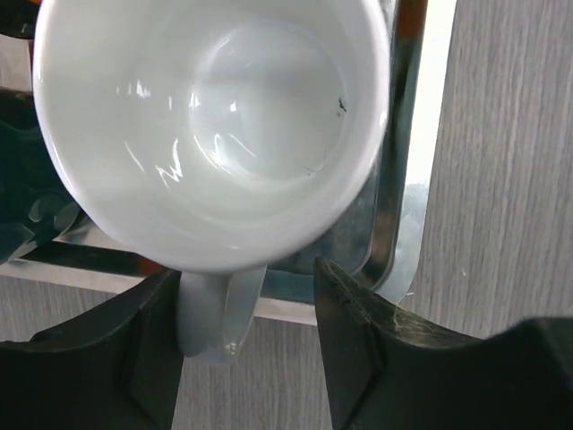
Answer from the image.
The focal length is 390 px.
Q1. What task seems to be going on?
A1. A gripper seems to be picking up a white cup from a metal tray, or setting it down there.

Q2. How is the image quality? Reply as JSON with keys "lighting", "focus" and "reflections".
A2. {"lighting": "fairly even", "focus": "slightly soft", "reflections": "bright glints inside the cup"}

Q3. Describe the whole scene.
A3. A glossy white cup with a handle is seen from above, over a shiny metal tray on a grey, streaky surface. Two black gripper fingers reach in from the bottom, on either side of the handle. Something dark green and glossy is partly visible at the left edge.

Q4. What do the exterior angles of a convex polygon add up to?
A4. Taking one at each vertex, they add up to 360 degrees.

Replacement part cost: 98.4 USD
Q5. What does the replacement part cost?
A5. 98.4 USD

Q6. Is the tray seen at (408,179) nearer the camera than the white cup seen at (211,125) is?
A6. Nope.

